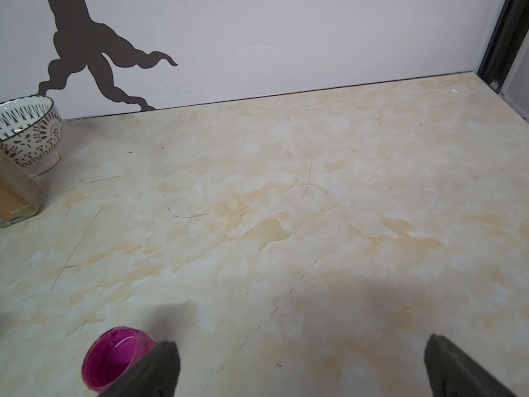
Operator: After a 7.4 centimetres push forward along its pointing axis, is the end effector still shy of the open magenta paint jar? (Y/N)
Robot: N
Operator: The open magenta paint jar is on the left or the right of the end effector?
Robot: Left
Operator: by how far is the open magenta paint jar above or below the gripper axis in the wrist cam image
Robot: 5.7 centimetres down
